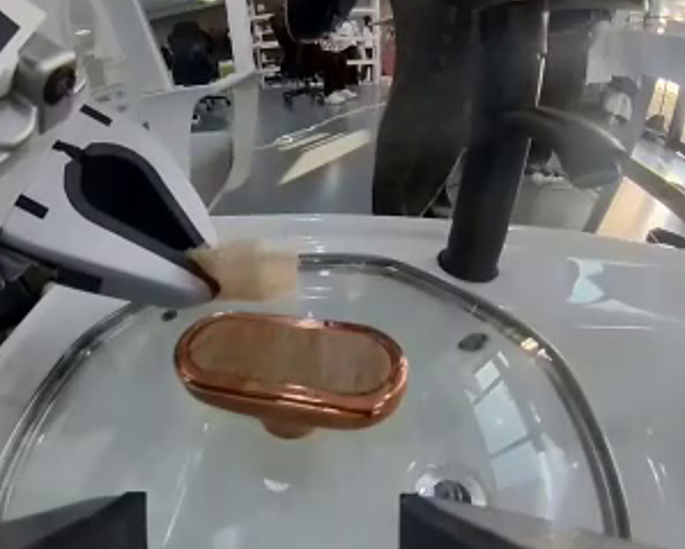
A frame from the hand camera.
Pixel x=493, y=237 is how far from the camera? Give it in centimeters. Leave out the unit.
24.7
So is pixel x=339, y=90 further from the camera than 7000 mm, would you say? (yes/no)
No.
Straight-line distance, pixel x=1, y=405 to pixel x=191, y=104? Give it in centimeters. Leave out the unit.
47.7
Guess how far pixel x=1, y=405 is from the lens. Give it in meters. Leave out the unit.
0.142
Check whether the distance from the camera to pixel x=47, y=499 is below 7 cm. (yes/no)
No.
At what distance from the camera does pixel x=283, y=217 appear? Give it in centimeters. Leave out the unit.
33.0
